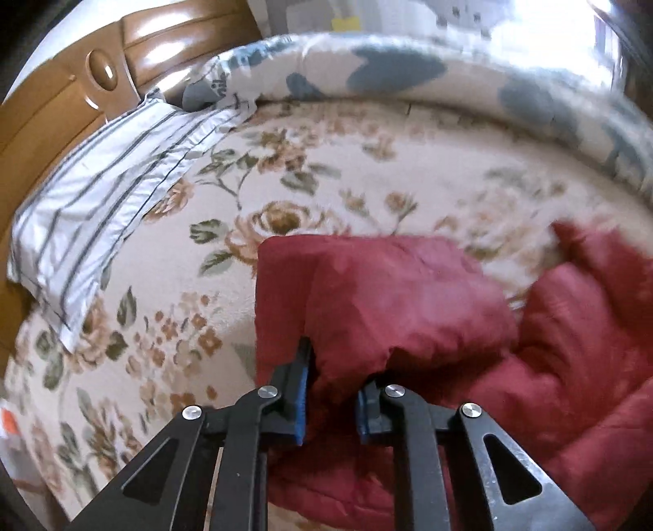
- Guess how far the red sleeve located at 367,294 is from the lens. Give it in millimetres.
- 105 mm.
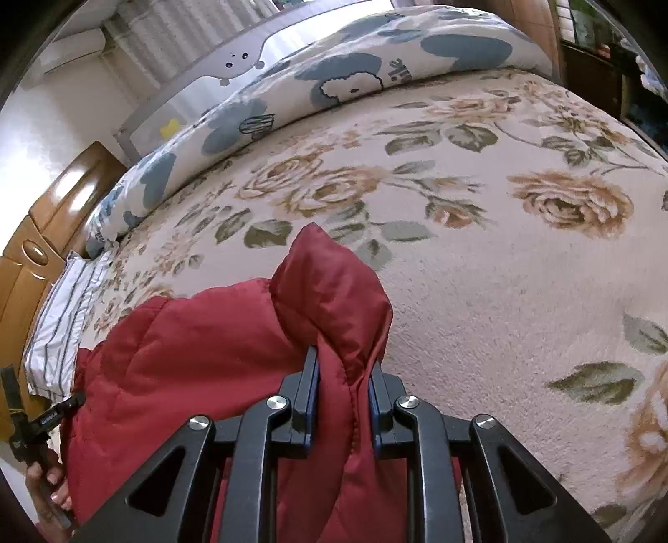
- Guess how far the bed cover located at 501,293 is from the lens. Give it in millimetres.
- 174 mm.
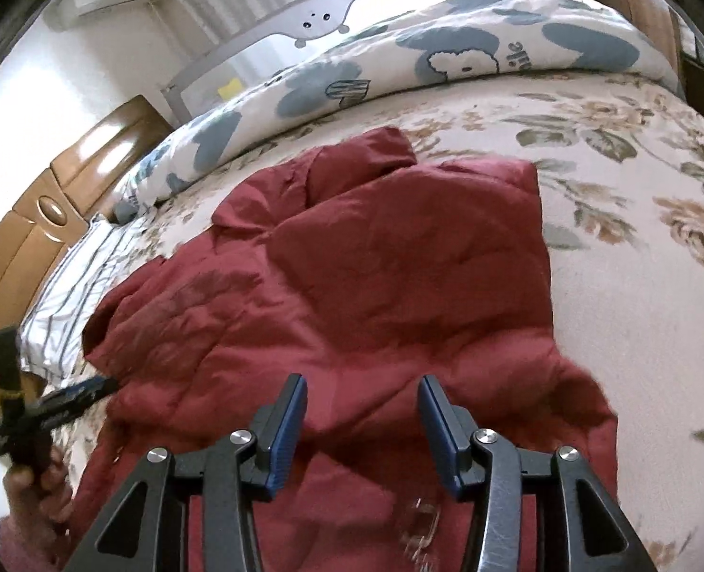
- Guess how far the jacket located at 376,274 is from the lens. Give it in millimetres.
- 173 mm.
